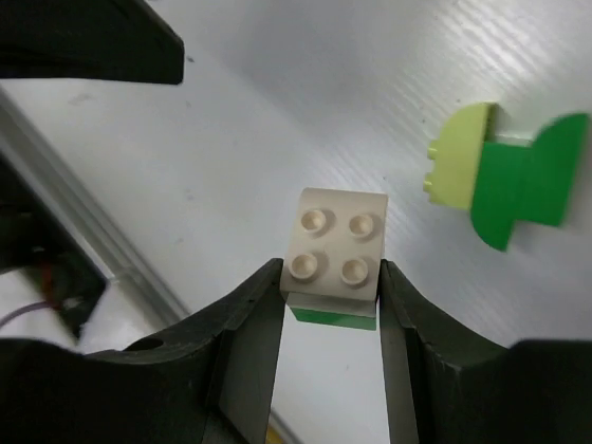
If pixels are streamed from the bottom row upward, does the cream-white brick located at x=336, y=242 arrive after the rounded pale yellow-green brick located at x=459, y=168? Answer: no
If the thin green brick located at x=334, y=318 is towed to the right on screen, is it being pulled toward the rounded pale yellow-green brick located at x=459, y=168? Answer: yes
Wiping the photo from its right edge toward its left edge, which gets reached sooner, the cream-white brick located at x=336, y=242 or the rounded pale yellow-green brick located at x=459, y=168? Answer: the rounded pale yellow-green brick
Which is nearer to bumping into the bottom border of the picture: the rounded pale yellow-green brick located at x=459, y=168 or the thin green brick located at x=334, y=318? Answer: the thin green brick
